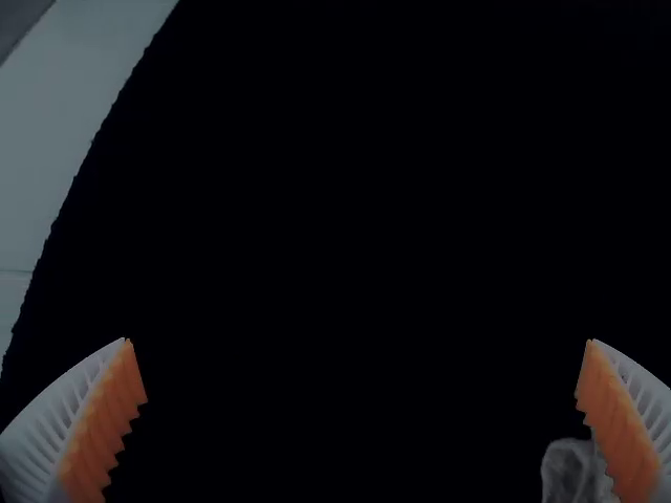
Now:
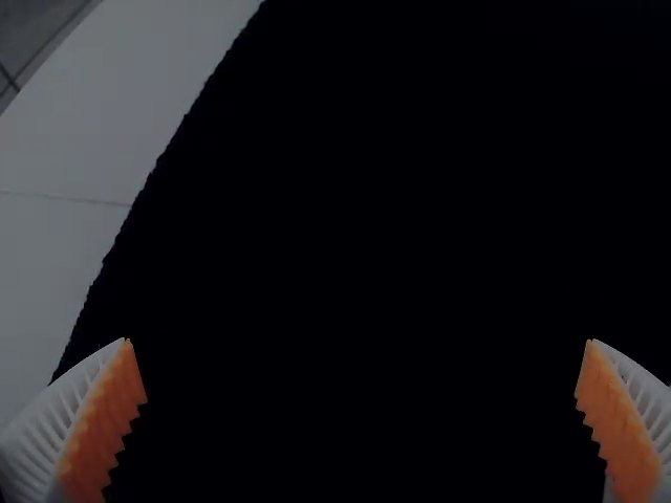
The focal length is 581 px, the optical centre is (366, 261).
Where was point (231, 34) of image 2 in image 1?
[121, 83]
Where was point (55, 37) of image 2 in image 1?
out of view
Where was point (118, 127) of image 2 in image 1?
[22, 192]
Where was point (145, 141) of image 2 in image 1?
[44, 206]
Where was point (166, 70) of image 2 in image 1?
[62, 129]
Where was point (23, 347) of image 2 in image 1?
out of view
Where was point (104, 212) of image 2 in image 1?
[12, 280]
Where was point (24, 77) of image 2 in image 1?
out of view
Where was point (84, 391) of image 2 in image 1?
on the gripper
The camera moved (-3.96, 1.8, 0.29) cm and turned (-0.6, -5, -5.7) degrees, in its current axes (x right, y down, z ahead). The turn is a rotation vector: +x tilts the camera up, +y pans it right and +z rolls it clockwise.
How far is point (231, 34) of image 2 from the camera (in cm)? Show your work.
Same point in image 1: (121, 83)
Lens distortion: too large to triangulate
Depth by eye ≈ 44.0 cm
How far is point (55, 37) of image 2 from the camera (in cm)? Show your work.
Same point in image 1: out of view, so can't triangulate
Depth by eye ≈ 192.3 cm
